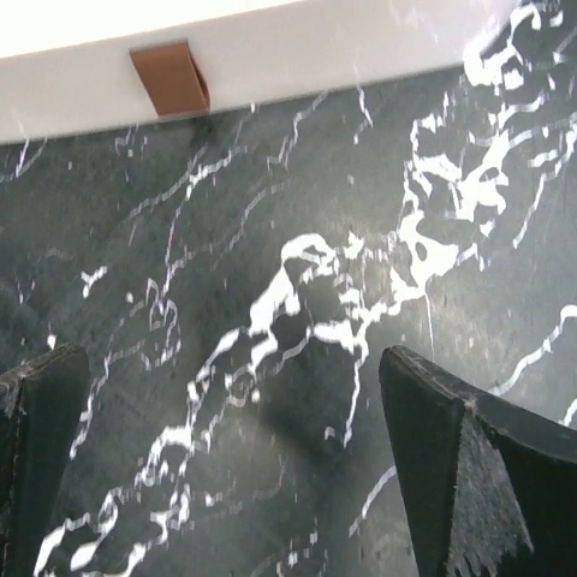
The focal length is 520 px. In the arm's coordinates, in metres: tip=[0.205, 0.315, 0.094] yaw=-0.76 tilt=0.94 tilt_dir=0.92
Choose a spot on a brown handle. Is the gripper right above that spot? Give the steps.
Brown handle: pixel (168, 78)
Spot straight below the gripper: (265, 343)
Gap right in the image ≈ -0.028 m
Gap up in the image ≈ 0.096 m
Image right, in the arm's axes = (cos(yaw), sin(yaw)) = (cos(-0.76), sin(-0.76)) = (0.725, -0.689)
Image up, in the arm's axes = (-sin(yaw), cos(yaw)) = (0.689, 0.725)
Move = gap right × image right + gap up × image up = -0.028 × (0.725, -0.689) + 0.096 × (0.689, 0.725) = (0.046, 0.089) m
Goal = tip + move = (0.205, 0.315) + (0.046, 0.089) = (0.251, 0.404) m
Length of the move = √(0.046² + 0.089²) = 0.100 m
Lined up (within 0.02 m)? 0.100 ≥ 0.02, so no
